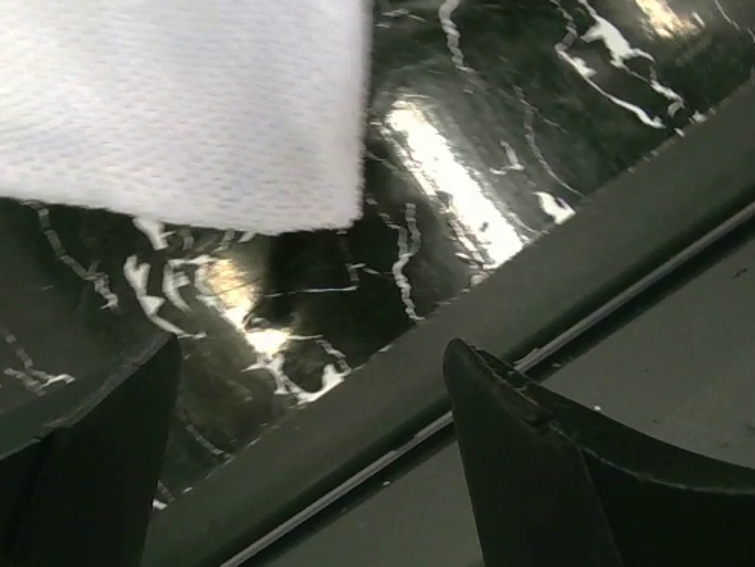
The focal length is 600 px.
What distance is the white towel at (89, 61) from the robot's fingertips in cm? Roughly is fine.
About 12 centimetres from the white towel at (89, 61).
